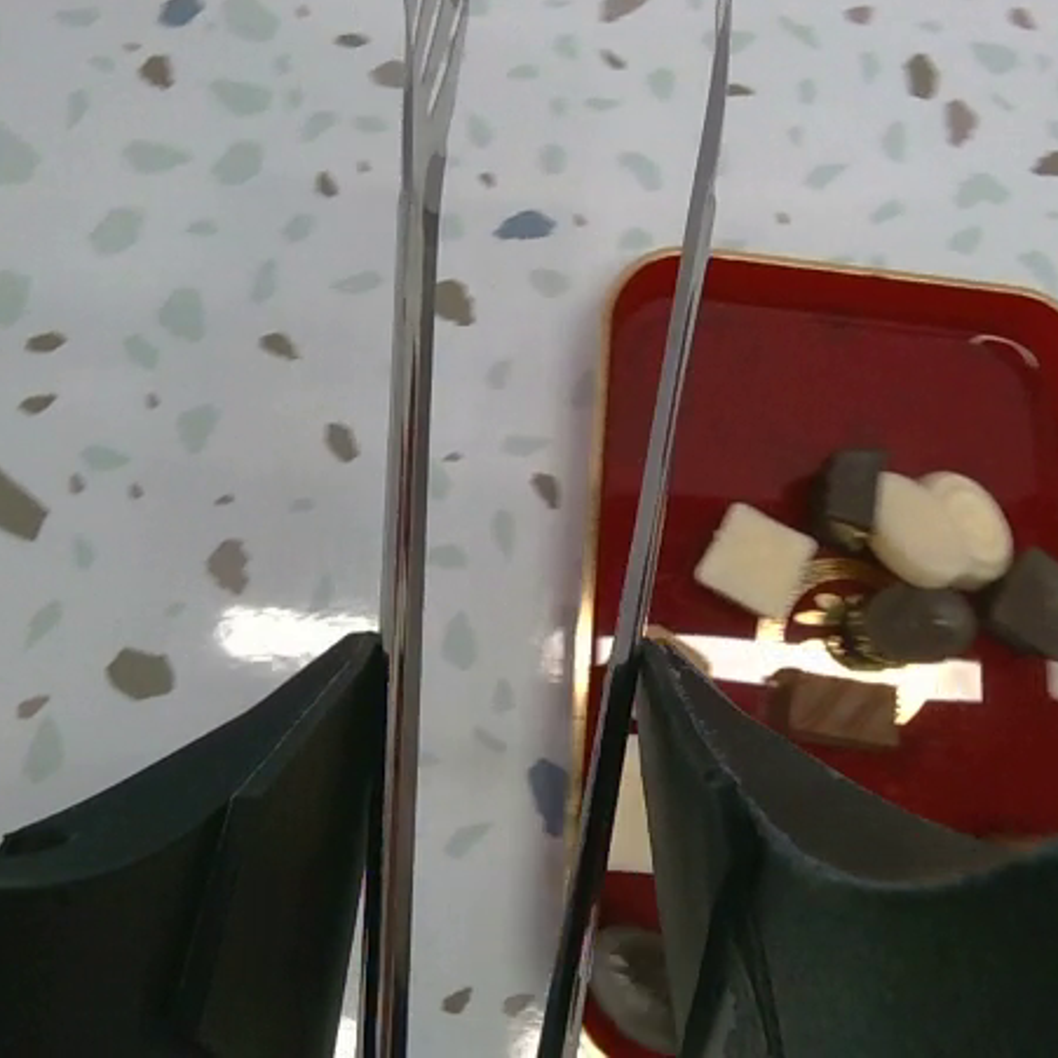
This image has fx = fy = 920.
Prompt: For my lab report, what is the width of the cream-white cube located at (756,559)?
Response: 2.8 cm

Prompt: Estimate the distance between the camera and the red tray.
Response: 31.0 cm

